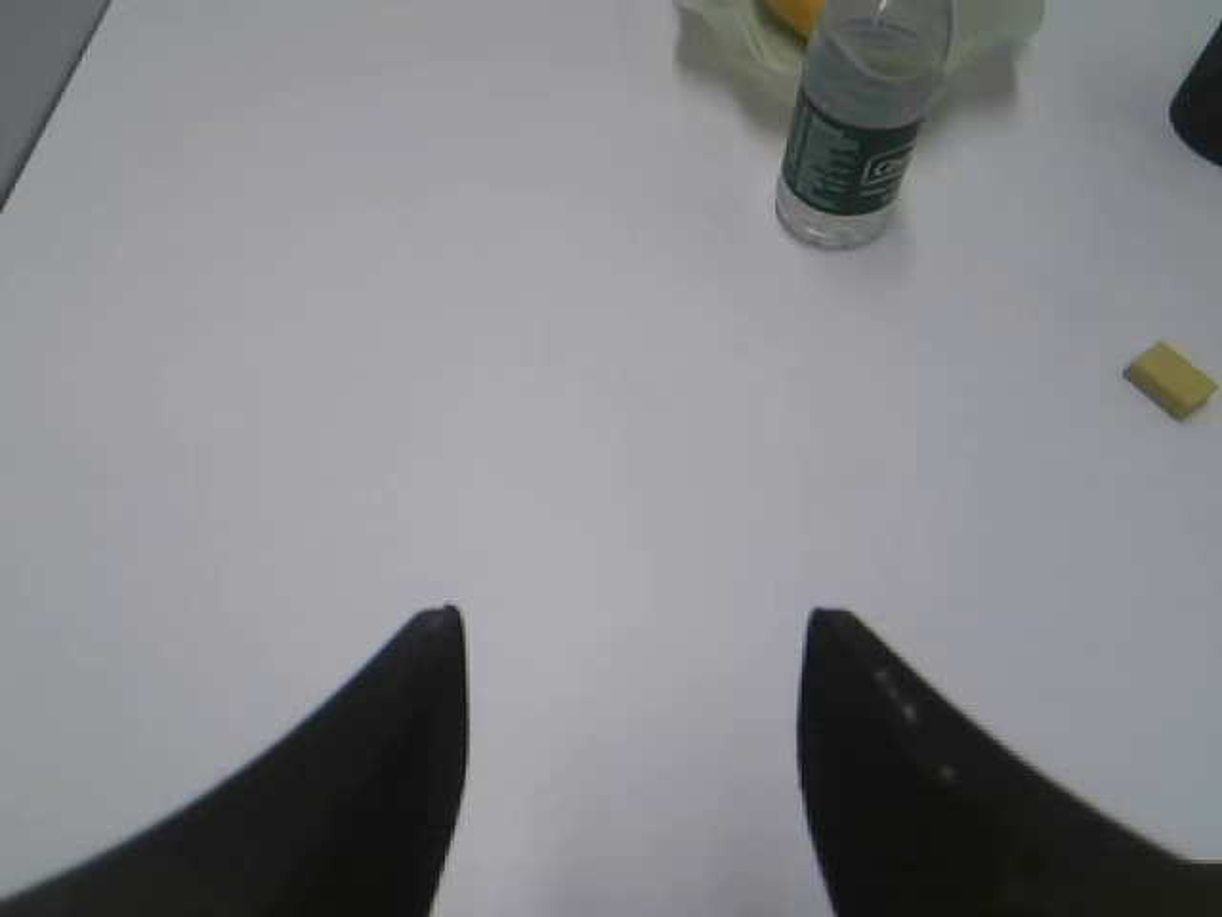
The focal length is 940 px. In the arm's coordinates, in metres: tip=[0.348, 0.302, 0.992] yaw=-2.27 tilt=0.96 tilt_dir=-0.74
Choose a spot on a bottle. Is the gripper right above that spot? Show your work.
Bottle: pixel (875, 56)
Going straight down, the gripper lands at: (573, 906)
Offset right in the picture ≈ 0.111 m
Offset up in the picture ≈ 0.304 m
Picture right, in the arm's axes = (cos(yaw), sin(yaw)) = (cos(-2.27), sin(-2.27)) = (-0.644, -0.765)
Picture up, in the arm's axes = (-sin(yaw), cos(yaw)) = (0.765, -0.644)
Move = offset right × picture right + offset up × picture up = 0.111 × (-0.644, -0.765) + 0.304 × (0.765, -0.644) = (0.161, -0.281) m
New position = tip + move = (0.348, 0.302) + (0.161, -0.281) = (0.509, 0.021) m
Distance to move = √(0.161² + (-0.281)²) = 0.324 m
Lined up (within 0.02 m)? 0.324 ≥ 0.02, so no
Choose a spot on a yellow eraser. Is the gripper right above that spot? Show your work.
Yellow eraser: pixel (1177, 386)
Going straight down, the gripper lands at: (573, 906)
Offset right in the picture ≈ 0.259 m
Offset up in the picture ≈ 0.209 m
Picture right, in the arm's axes = (cos(yaw), sin(yaw)) = (cos(-2.27), sin(-2.27)) = (-0.644, -0.765)
Picture up, in the arm's axes = (-sin(yaw), cos(yaw)) = (0.765, -0.644)
Move = offset right × picture right + offset up × picture up = 0.259 × (-0.644, -0.765) + 0.209 × (0.765, -0.644) = (-0.007, -0.333) m
New position = tip + move = (0.348, 0.302) + (-0.007, -0.333) = (0.341, -0.031) m
Distance to move = √((-0.007)² + (-0.333)²) = 0.333 m
Lined up (within 0.02 m)? 0.333 ≥ 0.02, so no
